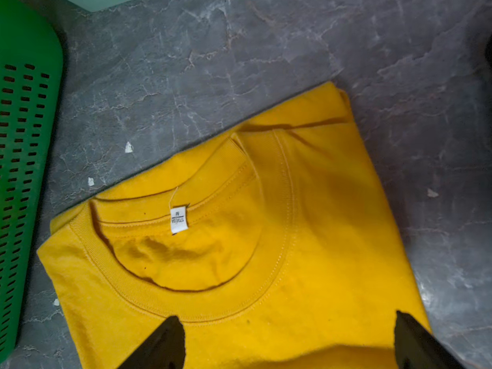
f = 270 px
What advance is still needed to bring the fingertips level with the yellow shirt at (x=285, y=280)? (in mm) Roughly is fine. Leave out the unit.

66

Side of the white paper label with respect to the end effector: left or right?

left

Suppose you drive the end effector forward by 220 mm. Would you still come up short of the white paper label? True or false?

False

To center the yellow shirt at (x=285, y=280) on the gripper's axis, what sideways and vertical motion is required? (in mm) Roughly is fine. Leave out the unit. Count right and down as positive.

(-1, 44)

